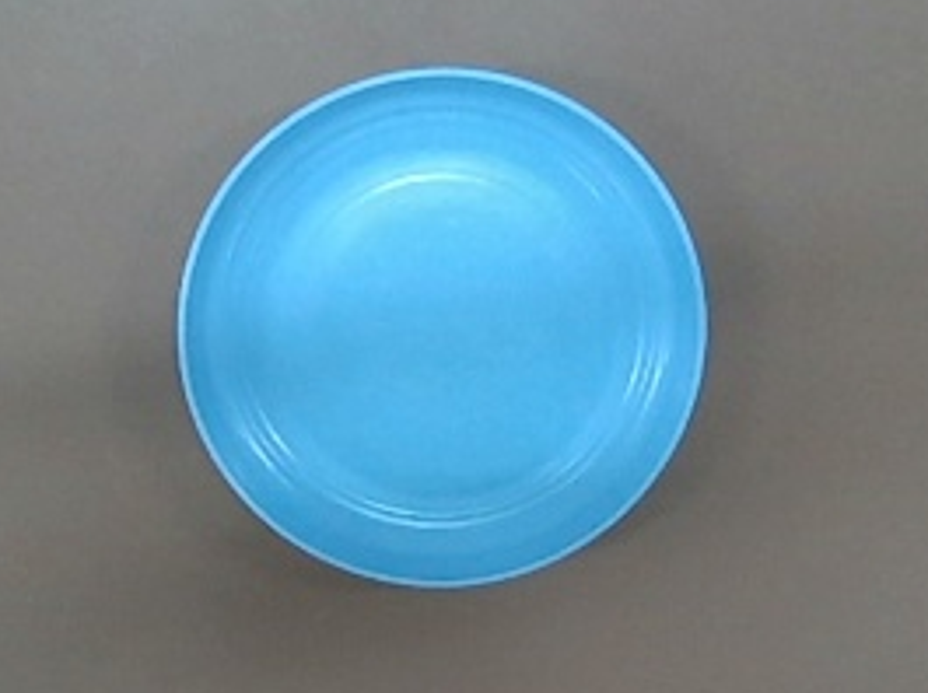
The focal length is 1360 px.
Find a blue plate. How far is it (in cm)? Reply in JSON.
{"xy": [439, 299], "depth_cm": 52.2}
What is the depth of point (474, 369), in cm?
52.9
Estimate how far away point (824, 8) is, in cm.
51.3
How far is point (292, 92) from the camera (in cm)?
50.9
